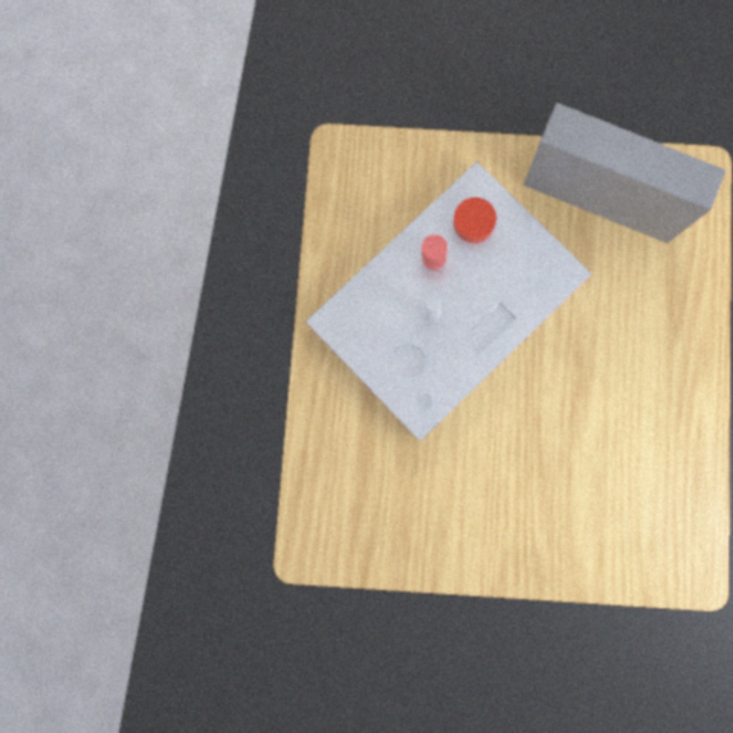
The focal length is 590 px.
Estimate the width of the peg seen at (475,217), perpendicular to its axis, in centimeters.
~3.4 cm
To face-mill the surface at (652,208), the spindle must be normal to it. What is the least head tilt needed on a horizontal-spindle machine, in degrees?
~0°
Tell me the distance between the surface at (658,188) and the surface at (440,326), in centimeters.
~18.4 cm
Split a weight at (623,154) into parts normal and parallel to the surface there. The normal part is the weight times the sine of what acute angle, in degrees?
~90°
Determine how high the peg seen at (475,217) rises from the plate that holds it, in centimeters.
~1.1 cm
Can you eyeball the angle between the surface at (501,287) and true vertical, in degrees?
~90°
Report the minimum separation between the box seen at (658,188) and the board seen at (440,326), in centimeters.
~1.9 cm
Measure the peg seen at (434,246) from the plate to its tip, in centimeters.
~2.9 cm
